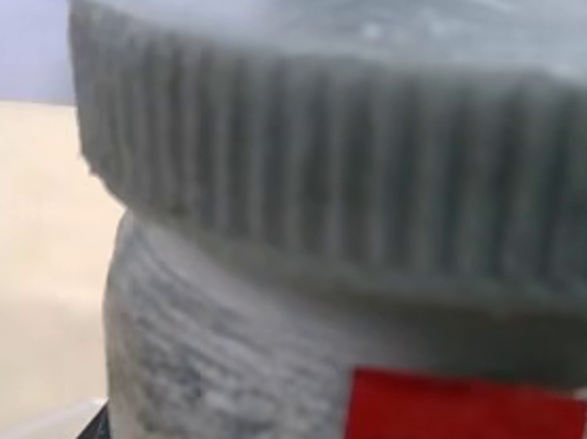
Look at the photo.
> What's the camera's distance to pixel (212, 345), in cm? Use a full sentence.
In camera coordinates, pixel (212, 345) has a depth of 5.9 cm.
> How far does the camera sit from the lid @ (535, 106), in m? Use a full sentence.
The lid @ (535, 106) is at a depth of 0.046 m.
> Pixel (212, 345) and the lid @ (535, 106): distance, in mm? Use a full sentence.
Taking depth into account, pixel (212, 345) and the lid @ (535, 106) are 28 mm apart.
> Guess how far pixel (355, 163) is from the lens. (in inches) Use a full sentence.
The camera sees pixel (355, 163) at a depth of 2.0 in.
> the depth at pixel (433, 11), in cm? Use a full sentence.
Along the camera's viewing axis, pixel (433, 11) is 5.8 cm out.
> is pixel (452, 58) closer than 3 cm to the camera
nope
